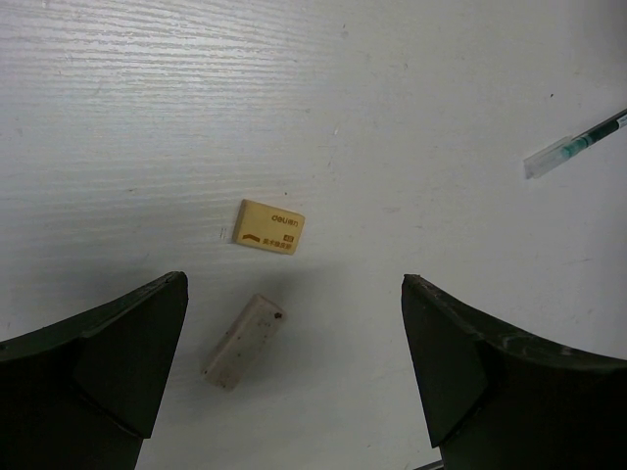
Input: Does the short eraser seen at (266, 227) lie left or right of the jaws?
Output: Looks like left.
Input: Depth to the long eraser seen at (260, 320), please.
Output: Somewhere near 20.9 centimeters.
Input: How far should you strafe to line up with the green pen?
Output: 18.8 centimeters to the right, approximately.
